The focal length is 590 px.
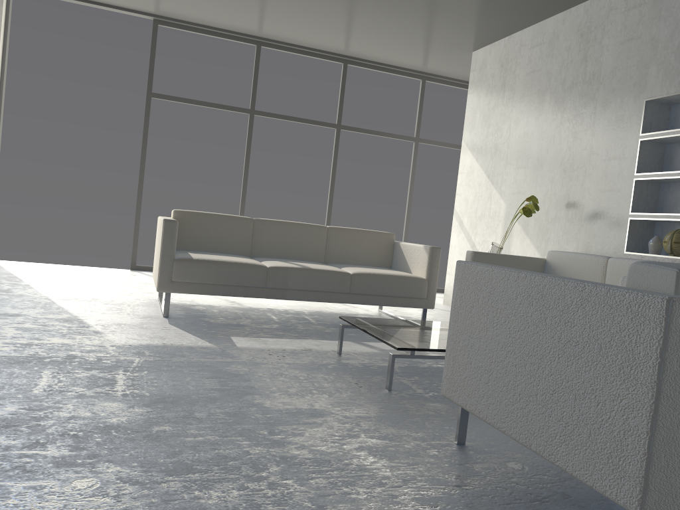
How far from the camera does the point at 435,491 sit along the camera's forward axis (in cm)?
153

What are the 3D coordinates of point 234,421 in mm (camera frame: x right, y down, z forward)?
(-341, 535, 1894)

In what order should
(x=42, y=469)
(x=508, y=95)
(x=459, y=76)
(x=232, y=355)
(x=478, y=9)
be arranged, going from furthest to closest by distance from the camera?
(x=459, y=76), (x=508, y=95), (x=478, y=9), (x=232, y=355), (x=42, y=469)

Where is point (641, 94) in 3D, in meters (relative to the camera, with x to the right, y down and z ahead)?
(1.93, -1.03, 3.78)

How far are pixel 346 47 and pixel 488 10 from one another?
1.78 meters

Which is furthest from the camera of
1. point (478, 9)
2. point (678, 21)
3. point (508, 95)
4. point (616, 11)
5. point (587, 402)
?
point (508, 95)

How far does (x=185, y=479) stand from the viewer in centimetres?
145

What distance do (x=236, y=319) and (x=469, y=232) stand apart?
269cm

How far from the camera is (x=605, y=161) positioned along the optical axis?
4012mm

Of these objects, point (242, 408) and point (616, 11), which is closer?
point (242, 408)

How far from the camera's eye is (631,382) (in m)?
1.19

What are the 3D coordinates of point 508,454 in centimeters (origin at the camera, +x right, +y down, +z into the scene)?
(53, 63, 186)

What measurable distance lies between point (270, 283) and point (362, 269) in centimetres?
69

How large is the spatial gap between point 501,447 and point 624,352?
830 millimetres

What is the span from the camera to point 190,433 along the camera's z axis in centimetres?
175

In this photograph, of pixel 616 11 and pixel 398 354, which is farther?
pixel 616 11

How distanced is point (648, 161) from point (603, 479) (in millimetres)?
3112

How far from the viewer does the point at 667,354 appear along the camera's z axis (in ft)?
3.72

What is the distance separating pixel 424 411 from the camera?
2.22m

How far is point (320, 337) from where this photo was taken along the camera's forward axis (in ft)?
11.4

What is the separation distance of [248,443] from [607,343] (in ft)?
3.36

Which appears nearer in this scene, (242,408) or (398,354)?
(242,408)

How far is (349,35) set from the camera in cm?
568
